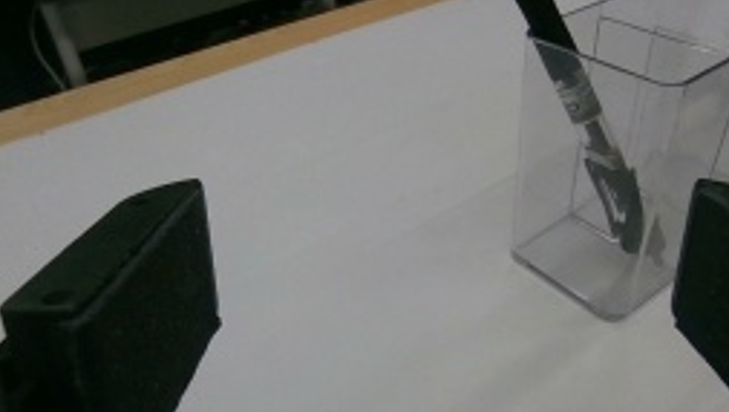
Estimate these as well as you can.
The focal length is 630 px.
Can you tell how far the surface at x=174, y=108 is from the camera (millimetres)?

429

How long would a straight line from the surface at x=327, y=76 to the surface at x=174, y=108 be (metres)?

0.106

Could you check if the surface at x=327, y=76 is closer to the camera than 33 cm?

No

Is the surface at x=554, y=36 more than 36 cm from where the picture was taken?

No

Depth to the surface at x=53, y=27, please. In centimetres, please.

163.2

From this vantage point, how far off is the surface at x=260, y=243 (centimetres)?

30.5

